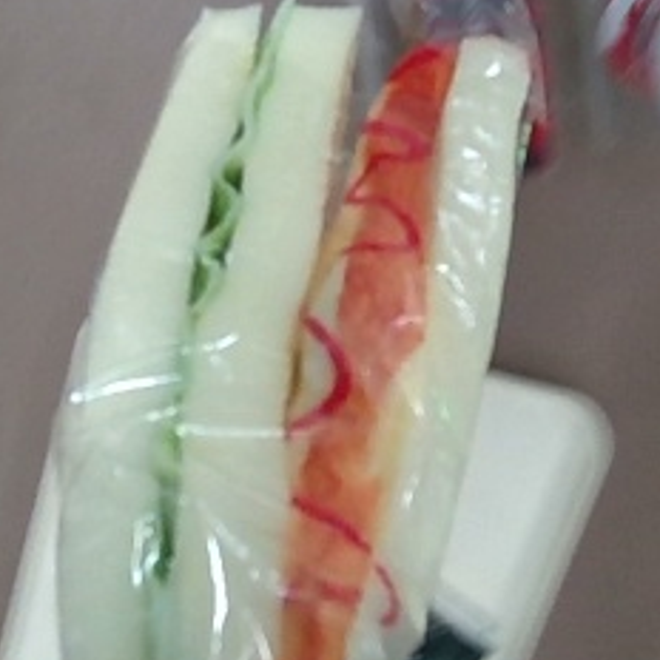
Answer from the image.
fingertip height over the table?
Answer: About 0.368 m
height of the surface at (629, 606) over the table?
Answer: About 0.000 m
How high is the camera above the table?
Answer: About 0.502 m
